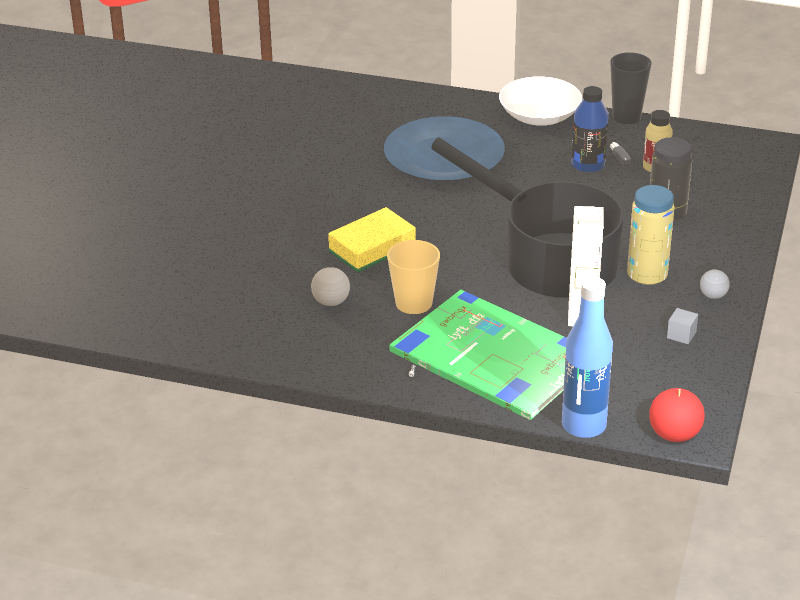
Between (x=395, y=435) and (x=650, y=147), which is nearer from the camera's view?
(x=650, y=147)

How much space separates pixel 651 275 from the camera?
2.580m

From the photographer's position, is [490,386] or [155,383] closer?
[490,386]

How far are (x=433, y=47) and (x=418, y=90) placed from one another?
6.172 ft

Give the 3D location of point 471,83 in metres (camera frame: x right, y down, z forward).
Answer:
(0.175, -0.531, 4.297)

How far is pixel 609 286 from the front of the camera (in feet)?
8.515

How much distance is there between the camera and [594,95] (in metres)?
2.777

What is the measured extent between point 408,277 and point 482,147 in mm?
475

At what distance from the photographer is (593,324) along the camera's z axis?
222.9 cm

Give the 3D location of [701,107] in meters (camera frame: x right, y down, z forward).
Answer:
(0.798, -0.509, 4.635)

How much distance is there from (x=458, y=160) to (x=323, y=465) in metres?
1.037

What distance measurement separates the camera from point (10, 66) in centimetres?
315.1

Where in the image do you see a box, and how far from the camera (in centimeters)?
(584, 253), 244.0 centimeters

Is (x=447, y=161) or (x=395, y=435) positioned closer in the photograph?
(x=447, y=161)

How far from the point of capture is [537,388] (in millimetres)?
2390

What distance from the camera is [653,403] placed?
2303 mm

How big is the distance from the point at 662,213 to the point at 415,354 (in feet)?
1.360

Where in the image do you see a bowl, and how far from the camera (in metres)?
(540, 100), 3.022 metres

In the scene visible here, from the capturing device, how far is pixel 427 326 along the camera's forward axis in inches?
98.56
